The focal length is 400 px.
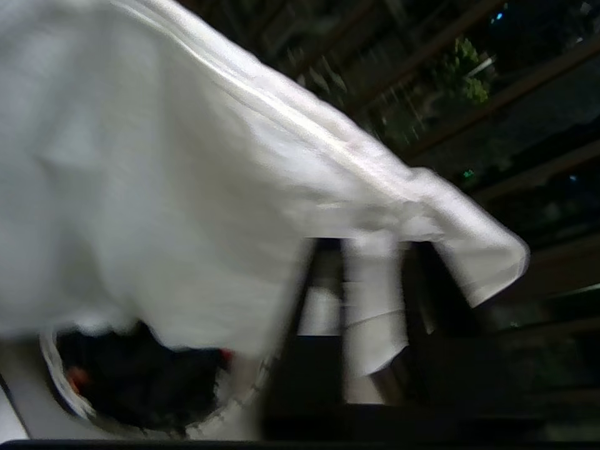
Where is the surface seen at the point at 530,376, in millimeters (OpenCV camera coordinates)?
(432, 284, 715)

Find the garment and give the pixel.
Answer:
(372,294)

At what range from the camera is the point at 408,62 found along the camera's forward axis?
0.718 m

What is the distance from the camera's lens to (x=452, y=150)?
2.349ft

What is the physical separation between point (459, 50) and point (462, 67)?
0.028 metres

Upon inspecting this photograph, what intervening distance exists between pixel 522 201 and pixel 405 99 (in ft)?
0.920

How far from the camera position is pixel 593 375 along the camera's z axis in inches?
25.19

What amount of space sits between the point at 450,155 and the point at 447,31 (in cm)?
21.2

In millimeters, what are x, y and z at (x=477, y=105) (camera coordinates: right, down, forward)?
(304, -205, 668)

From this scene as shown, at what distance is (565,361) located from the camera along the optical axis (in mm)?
665

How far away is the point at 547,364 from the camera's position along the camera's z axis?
2.249 feet

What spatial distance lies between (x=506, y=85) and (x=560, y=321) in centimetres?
41.2

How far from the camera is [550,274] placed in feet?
2.099

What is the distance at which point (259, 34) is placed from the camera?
0.907 metres

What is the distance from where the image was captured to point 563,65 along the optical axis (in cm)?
57.9
